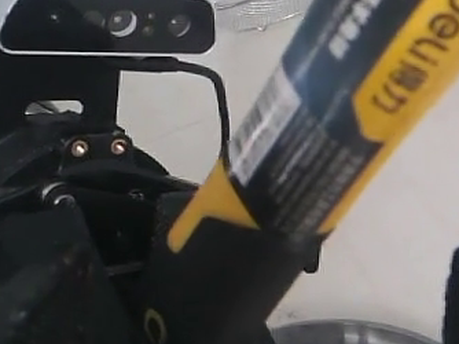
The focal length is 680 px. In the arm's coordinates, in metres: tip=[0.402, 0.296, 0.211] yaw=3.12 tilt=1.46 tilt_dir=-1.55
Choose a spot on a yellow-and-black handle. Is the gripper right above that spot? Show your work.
Yellow-and-black handle: pixel (381, 88)
Where the gripper would land: below the image
Gap right in the image: about 0.028 m
Gap up in the image: about 0.002 m
Image right, in the arm's axes = (cos(yaw), sin(yaw)) = (cos(3.12), sin(3.12)) = (-1.000, 0.022)
Image up, in the arm's axes = (-sin(yaw), cos(yaw)) = (-0.022, -1.000)
Move = gap right * image right + gap up * image up = 0.028 * (-1.000, 0.022) + 0.002 * (-0.022, -1.000) = (-0.028, -0.001) m
New position = tip + move = (0.402, 0.296) + (-0.028, -0.001) = (0.374, 0.295) m
Length of the move = sqrt((-0.028)^2 + (-0.001)^2) = 0.028 m
Lined up (within 0.02 m)? 0.028 >= 0.02, so no
